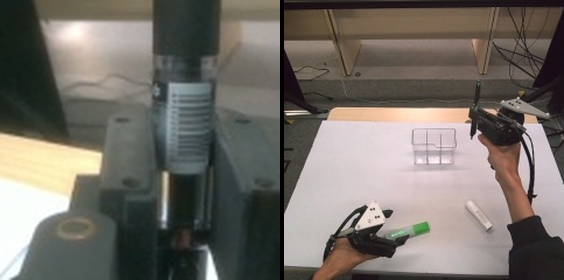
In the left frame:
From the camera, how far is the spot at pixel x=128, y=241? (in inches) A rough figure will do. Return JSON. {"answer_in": 3}
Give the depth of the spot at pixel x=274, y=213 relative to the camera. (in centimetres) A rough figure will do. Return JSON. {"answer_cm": 8}
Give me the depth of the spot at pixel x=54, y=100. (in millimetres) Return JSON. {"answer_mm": 1497}
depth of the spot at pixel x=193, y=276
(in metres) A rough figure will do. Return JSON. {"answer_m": 0.10}
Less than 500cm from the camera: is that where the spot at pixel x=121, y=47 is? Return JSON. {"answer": true}
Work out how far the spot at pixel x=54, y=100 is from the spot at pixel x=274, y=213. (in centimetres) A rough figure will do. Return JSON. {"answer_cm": 145}
